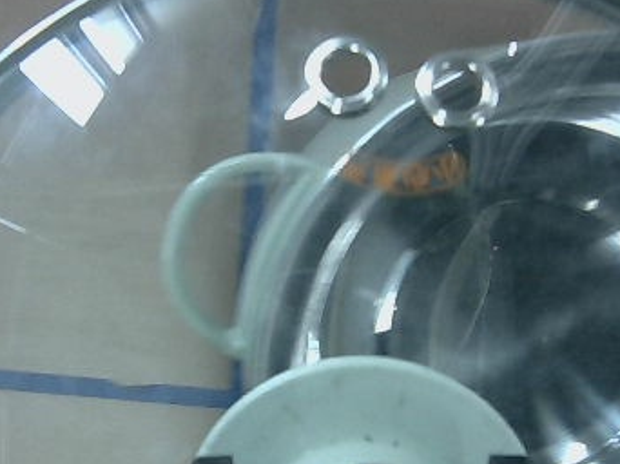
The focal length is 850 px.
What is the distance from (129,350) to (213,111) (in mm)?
128

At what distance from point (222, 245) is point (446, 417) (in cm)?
25.3

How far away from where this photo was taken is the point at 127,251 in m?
0.39

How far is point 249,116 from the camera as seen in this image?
354mm

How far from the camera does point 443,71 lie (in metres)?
0.21

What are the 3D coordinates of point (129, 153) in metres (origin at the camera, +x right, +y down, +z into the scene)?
(-0.076, -0.033, 0.359)

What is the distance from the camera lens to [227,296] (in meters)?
0.41

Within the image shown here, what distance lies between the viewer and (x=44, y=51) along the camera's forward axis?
0.20 metres

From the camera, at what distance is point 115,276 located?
0.40m

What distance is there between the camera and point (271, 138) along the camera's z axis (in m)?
0.36

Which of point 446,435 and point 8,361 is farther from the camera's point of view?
point 8,361

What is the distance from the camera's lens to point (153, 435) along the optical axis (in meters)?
0.41

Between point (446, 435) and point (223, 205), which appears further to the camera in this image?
point (223, 205)

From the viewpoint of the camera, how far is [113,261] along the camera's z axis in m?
0.39

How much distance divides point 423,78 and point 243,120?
0.507 ft

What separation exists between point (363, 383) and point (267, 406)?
0.02 metres

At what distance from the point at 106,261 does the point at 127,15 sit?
203mm

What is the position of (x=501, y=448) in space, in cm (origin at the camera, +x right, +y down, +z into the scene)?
(3.6, 4.1, 15.7)

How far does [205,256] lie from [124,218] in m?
0.04

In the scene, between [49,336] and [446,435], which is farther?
[49,336]

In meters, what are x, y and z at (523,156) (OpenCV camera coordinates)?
(0.055, -0.019, 0.223)
